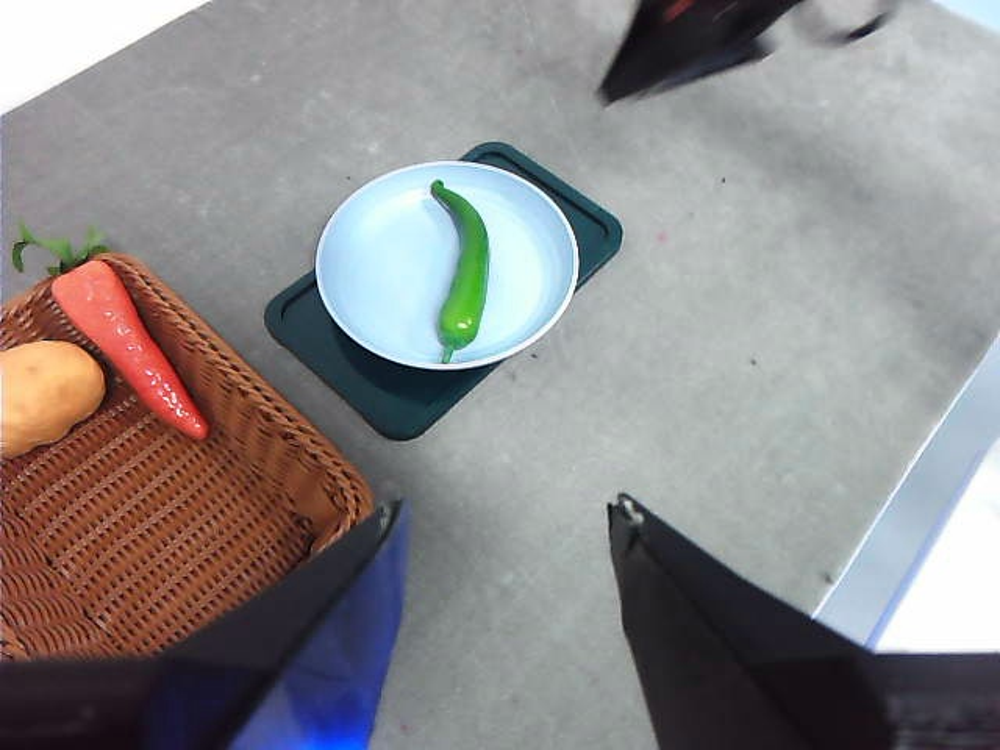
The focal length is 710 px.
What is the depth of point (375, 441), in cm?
50.2
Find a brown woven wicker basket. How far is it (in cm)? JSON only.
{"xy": [141, 530], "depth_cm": 45.0}
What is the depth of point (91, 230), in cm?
58.2
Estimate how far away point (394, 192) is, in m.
0.589
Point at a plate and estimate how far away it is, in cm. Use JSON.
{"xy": [386, 253], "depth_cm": 57.7}
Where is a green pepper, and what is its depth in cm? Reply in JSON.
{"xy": [460, 319], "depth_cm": 51.3}
